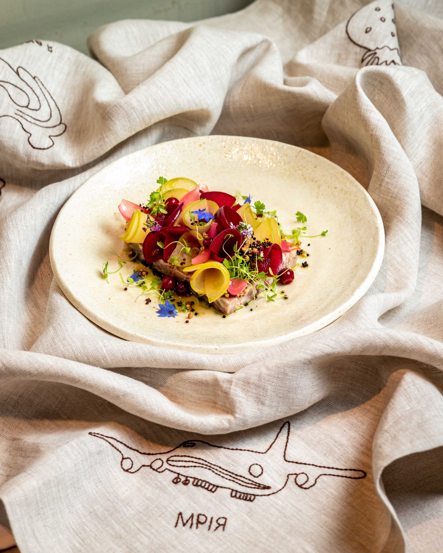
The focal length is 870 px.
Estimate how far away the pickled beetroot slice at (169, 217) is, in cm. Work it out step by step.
Edge pixels: (159, 223), (183, 203)
Real size ≈ 2.4 cm
Apparent size = √((183 - 159)² + (223 - 203)²) = 31 px
Distance = focal length × real size / apparent size = 870 × 2.4 / 31 = 67.4 cm
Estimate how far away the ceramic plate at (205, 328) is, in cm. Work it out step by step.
Edge pixels: (49, 243), (383, 243)
Real size ≈ 25.8 cm
Apparent size = 383 - 49 = 334 px
Distance = focal length × real size / apparent size = 870 × 25.8 / 334 = 67.2 cm
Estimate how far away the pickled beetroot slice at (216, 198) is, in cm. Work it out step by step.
Edge pixels: (201, 193), (231, 206)
Real size ≈ 2.6 cm
Apparent size = √((231 - 201)² + (206 - 193)²) = 33 px
Distance = focal length × real size / apparent size = 870 × 2.6 / 33 = 68.5 cm
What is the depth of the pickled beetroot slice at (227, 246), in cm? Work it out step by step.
Edge pixels: (212, 258), (238, 231)
Real size ≈ 2.8 cm
Apparent size = √((238 - 212)² + (258 - 231)²) = 37 px
Distance = focal length × real size / apparent size = 870 × 2.8 / 37 = 65.8 cm
